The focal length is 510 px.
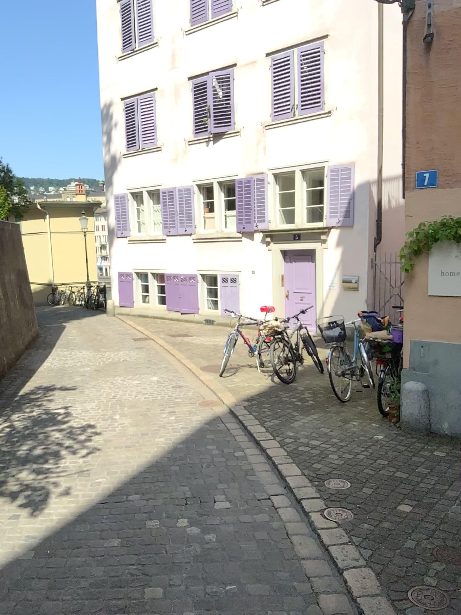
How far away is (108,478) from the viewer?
13.0ft

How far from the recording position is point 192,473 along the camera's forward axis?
4070 millimetres

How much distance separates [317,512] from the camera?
132 inches

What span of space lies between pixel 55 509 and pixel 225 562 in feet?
4.25

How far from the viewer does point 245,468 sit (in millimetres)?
4156

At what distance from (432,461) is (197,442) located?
2053 millimetres

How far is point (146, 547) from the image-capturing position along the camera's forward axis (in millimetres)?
2959

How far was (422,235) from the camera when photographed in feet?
15.6

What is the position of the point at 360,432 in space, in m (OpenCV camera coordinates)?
(1.24, 1.22, 4.95)

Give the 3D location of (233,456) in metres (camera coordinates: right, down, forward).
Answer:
(0.01, 1.30, 4.43)

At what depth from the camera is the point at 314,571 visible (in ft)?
8.93

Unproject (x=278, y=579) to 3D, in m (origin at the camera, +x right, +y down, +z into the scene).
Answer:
(0.24, 1.42, 2.67)

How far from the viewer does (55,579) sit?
264cm

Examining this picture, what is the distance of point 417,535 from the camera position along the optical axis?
2.98 meters
